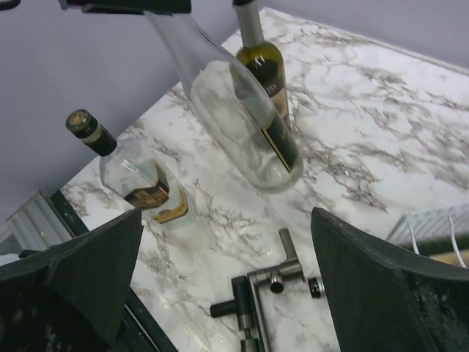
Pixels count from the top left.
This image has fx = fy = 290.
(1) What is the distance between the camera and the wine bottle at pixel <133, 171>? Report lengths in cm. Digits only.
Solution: 36
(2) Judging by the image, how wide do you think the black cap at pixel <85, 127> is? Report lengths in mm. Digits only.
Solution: 26
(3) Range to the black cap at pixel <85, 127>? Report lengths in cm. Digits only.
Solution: 31
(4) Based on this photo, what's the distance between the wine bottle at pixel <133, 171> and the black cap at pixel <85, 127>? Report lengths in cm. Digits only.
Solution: 8
